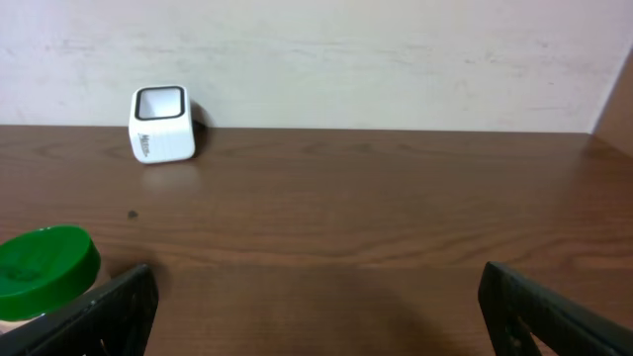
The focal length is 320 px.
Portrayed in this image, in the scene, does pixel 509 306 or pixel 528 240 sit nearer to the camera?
pixel 509 306

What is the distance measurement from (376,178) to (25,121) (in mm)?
668

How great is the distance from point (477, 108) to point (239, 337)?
1.839 ft

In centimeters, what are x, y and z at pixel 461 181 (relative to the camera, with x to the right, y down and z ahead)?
(21.1, 0.7, 45.6)

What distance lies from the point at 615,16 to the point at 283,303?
0.675 m

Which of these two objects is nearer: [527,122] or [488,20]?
[488,20]

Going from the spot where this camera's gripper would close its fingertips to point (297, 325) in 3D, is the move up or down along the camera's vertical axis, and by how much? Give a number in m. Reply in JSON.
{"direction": "down", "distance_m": 0.086}

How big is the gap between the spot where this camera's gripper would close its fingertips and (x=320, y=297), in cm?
20.3

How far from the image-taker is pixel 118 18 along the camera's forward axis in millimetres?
517

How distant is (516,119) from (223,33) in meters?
0.556

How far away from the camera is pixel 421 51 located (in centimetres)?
54.4

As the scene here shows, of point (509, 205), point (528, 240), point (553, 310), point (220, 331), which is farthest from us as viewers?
point (509, 205)

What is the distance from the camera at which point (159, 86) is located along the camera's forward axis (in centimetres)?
52.2

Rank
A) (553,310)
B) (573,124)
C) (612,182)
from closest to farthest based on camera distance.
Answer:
(553,310) → (612,182) → (573,124)

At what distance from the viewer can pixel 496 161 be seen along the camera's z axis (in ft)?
1.678

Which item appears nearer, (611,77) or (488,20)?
(488,20)

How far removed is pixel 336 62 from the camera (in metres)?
0.553

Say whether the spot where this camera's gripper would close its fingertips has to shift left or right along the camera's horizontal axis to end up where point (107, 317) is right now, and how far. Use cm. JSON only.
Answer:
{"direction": "left", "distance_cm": 4.6}

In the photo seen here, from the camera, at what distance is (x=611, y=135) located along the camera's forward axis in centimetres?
57.9

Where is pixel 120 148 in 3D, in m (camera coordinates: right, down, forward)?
(-0.321, -0.046, 0.529)

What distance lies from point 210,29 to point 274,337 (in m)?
0.481

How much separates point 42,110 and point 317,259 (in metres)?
0.619

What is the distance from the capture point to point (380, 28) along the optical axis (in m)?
0.525

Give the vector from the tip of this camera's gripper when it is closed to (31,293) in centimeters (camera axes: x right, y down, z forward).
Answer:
(-16.7, 3.4, 9.4)

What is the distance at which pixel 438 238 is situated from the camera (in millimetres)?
353

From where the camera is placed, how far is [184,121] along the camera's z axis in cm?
47.6

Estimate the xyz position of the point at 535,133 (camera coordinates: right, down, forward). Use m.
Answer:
(0.429, -0.084, 0.614)
